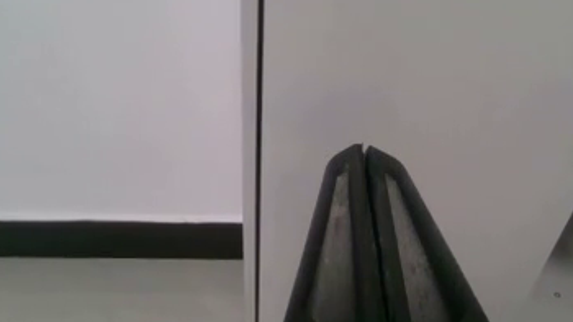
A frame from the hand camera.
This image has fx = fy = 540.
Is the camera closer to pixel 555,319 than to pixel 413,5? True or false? False
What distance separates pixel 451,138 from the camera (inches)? 15.5
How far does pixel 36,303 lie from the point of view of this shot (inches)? 32.2
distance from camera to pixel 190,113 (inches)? 29.0
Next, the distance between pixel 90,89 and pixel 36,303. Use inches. 13.6
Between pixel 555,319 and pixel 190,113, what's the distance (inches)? 21.5
